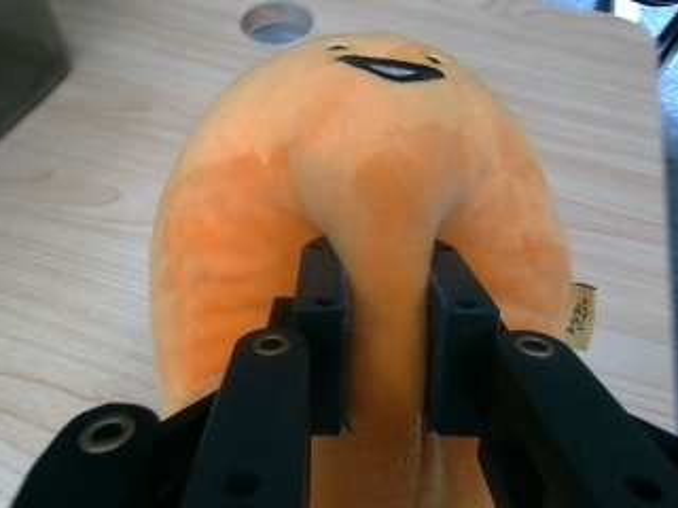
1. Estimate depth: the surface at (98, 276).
about 214 millimeters
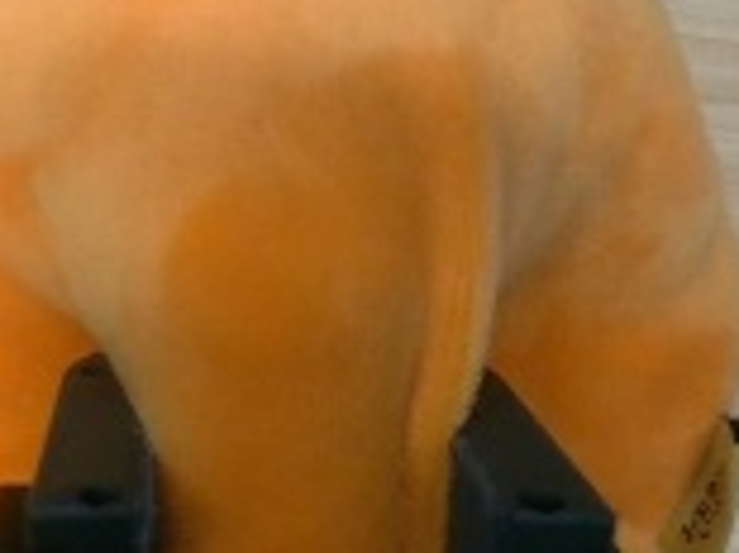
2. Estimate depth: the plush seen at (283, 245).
about 84 millimeters
